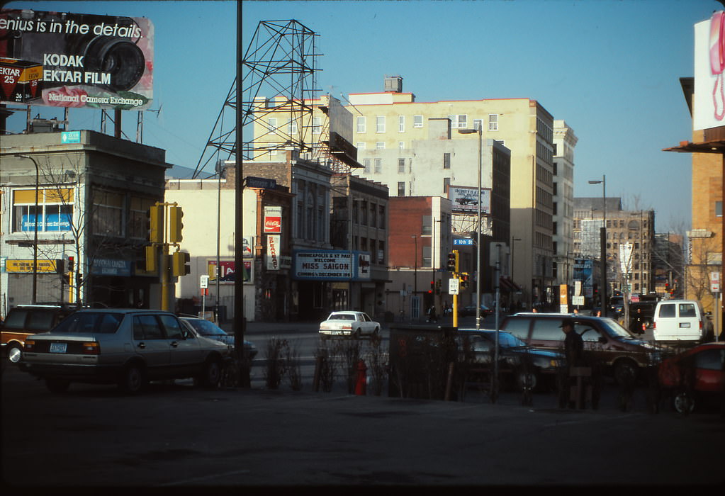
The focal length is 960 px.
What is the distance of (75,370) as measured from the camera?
17766 millimetres

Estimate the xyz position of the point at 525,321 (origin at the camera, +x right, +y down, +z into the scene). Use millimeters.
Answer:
(4184, 1883, 24688)

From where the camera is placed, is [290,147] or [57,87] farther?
[290,147]

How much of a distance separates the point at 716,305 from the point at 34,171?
108 ft

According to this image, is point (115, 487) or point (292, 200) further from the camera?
point (292, 200)

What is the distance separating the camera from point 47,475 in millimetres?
9531

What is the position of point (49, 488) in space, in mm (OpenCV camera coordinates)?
(-2846, 2191, 8758)

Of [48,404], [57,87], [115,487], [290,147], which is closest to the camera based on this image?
[115,487]

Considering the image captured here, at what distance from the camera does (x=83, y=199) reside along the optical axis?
4575cm

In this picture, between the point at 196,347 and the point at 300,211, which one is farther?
the point at 300,211

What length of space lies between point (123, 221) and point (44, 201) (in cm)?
398

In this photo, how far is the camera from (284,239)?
7075 centimetres

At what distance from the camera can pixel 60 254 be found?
4669 cm

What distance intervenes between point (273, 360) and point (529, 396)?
565 centimetres

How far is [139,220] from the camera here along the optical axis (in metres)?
50.3

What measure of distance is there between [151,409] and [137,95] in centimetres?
3716

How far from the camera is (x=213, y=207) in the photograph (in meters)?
68.6

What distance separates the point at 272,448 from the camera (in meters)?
11.8

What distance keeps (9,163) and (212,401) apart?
1324 inches

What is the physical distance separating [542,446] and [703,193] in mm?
52949

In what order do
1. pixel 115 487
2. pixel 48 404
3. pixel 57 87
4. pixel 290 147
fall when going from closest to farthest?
pixel 115 487 < pixel 48 404 < pixel 57 87 < pixel 290 147

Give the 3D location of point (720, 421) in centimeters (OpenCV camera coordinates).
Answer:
(548, 265, 1473)

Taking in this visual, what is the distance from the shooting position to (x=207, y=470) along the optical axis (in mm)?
10109
